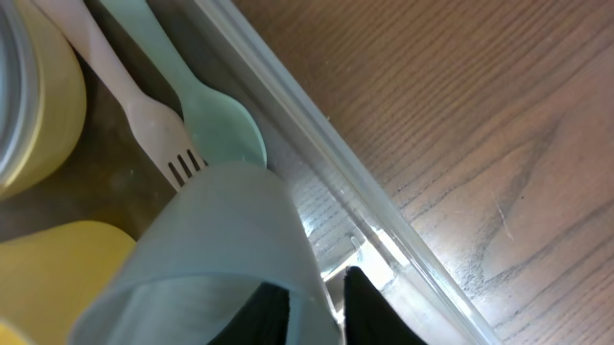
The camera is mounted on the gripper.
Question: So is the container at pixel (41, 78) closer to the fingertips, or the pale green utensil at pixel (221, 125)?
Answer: Go with the pale green utensil.

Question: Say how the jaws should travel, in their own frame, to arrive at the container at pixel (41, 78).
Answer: The fingertips will meet the container at pixel (41, 78) after a gripper-frame move of 10.1 cm left, 5.3 cm up and 5.0 cm forward.

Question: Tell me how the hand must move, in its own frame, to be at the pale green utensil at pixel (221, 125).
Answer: You'd move 4.6 cm left, 2.3 cm up and 8.8 cm forward.

